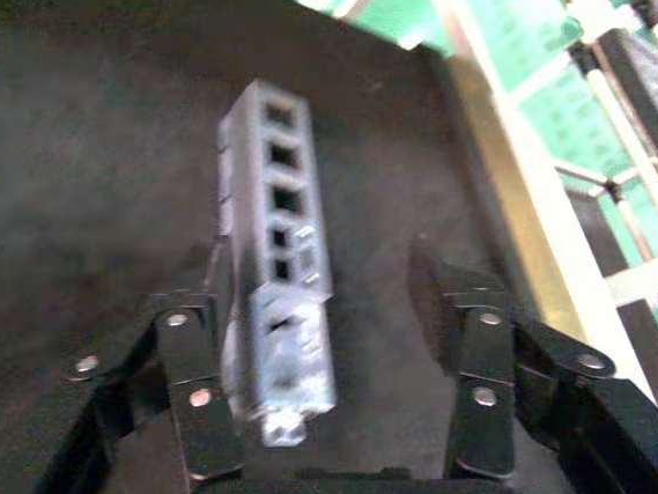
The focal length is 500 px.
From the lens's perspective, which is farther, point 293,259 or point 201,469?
point 293,259

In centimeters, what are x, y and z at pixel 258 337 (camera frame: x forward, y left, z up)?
(15.0, 2.1, -2.7)

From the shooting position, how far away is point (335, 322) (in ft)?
0.645

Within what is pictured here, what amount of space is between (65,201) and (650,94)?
2.721 ft

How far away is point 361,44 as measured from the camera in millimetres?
279

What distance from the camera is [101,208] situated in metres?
0.155

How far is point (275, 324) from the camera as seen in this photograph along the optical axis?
0.155m

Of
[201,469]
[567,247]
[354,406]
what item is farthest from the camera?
[567,247]

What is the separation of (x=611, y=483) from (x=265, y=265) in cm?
10.1

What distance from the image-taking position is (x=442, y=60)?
1.066 ft

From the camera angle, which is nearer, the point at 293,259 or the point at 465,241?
the point at 293,259

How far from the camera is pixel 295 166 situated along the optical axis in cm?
18.8

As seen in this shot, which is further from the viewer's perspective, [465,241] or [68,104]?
[465,241]

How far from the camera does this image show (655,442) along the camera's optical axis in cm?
8.9

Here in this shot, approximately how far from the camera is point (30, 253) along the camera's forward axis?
0.137 meters

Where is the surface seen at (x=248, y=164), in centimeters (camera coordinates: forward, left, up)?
(17.5, 2.9, 2.9)

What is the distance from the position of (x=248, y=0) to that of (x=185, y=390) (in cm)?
20.0

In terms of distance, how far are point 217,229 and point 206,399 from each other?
9.2cm

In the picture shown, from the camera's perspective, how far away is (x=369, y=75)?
0.893 ft

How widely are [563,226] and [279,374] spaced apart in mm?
350

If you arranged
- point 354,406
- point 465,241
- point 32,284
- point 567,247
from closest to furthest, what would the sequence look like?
point 32,284 < point 354,406 < point 465,241 < point 567,247

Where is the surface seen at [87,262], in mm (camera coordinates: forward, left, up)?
(147, 73, -5)

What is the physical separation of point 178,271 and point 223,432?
0.279ft
